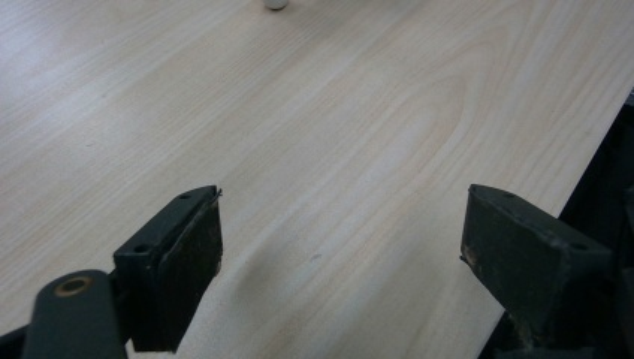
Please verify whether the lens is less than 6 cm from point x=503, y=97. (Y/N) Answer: N
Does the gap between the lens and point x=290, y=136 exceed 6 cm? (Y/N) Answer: Y
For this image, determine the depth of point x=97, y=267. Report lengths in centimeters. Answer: Around 12.0 cm.
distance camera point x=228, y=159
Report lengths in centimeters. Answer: Roughly 14.0 cm from the viewpoint.
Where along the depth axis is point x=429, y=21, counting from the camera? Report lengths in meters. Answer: I'd estimate 0.174 m.
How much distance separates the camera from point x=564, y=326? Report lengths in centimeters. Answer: Looks like 6.1 cm.
